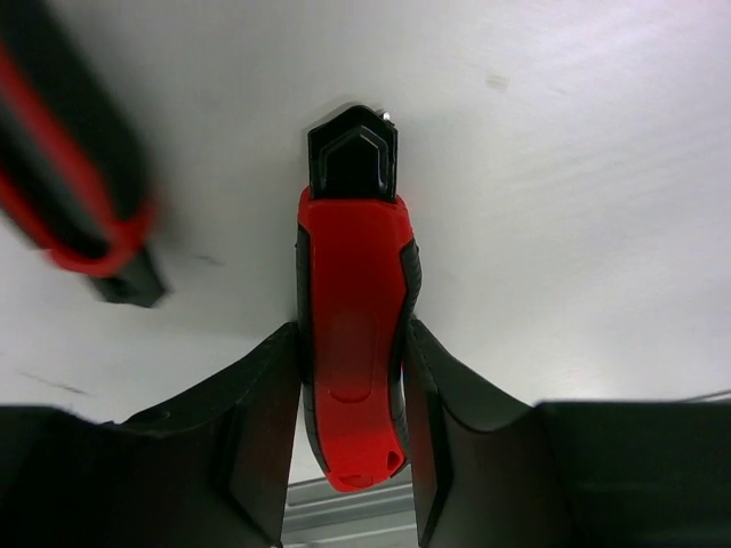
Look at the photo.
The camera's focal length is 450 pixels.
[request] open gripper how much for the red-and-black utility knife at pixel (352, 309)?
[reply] Roughly 33 millimetres.
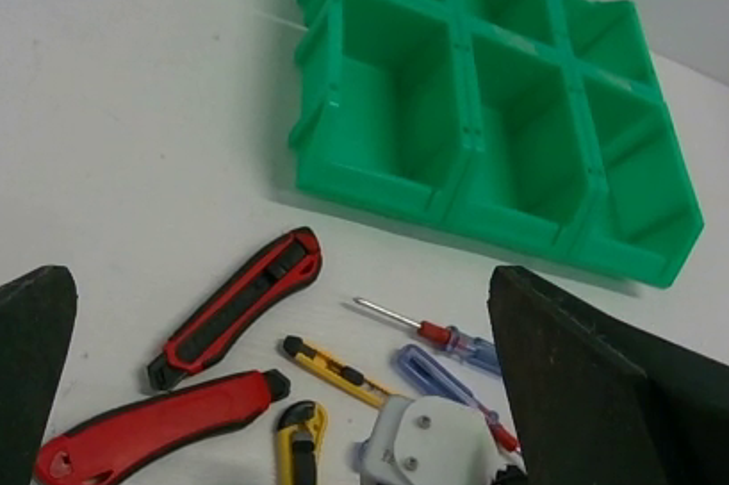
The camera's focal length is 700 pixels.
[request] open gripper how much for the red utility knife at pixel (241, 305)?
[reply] Roughly 30 millimetres.
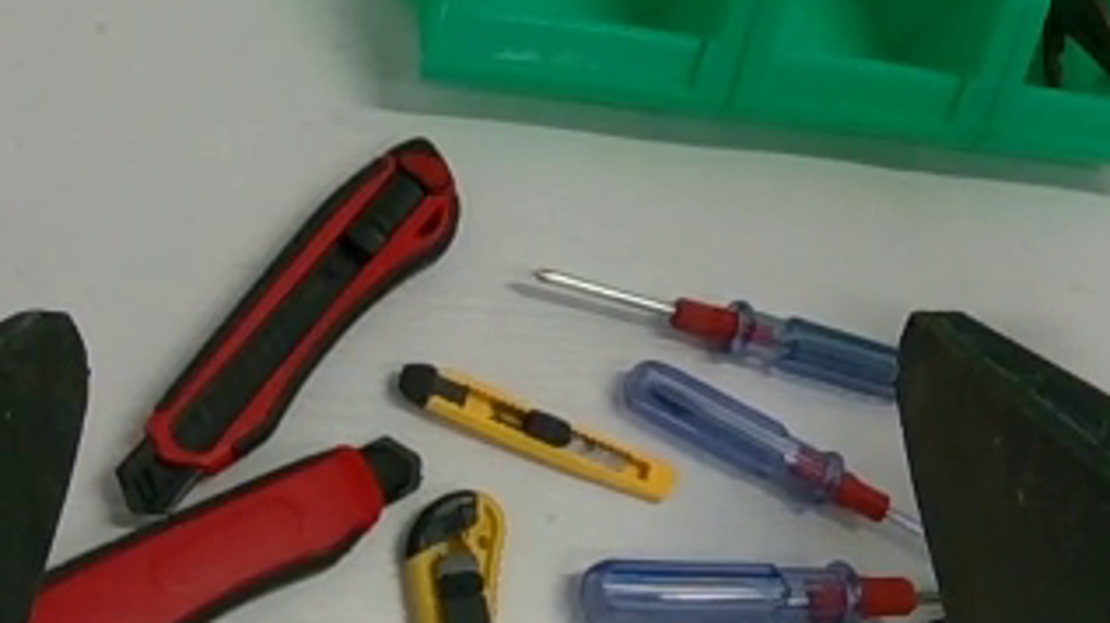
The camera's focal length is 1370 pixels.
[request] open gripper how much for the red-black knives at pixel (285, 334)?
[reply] Roughly 30 millimetres.
